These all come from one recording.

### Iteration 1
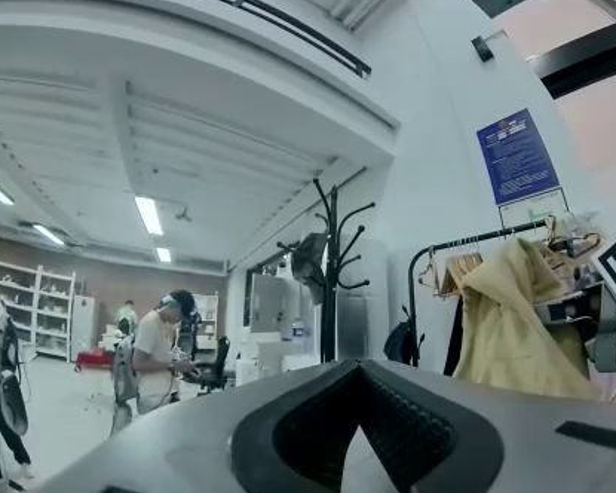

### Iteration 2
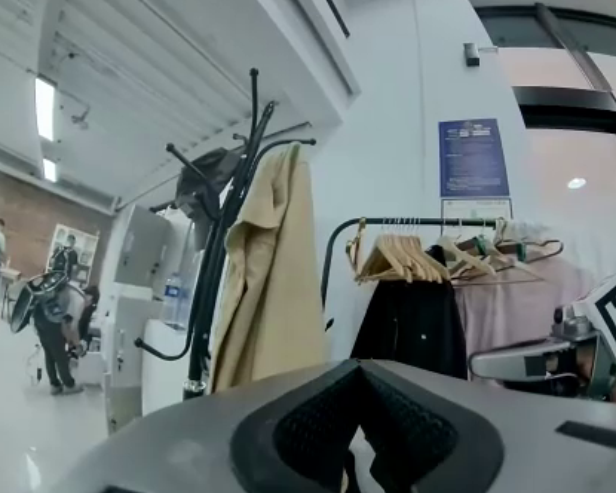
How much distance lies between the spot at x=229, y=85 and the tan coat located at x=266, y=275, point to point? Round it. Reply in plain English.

They're about 183 centimeters apart.

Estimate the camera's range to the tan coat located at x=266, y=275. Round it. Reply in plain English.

Its depth is about 33 centimeters.

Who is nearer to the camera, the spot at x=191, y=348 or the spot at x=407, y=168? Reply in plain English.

The spot at x=191, y=348 is closer.

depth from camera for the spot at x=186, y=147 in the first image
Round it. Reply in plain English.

It's about 189 centimeters away.

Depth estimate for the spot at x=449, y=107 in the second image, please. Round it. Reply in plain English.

About 94 centimeters from the camera.

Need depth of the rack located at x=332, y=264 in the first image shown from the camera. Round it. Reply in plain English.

Depth: 79 centimeters.

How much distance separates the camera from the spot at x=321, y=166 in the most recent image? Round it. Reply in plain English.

About 134 centimeters.

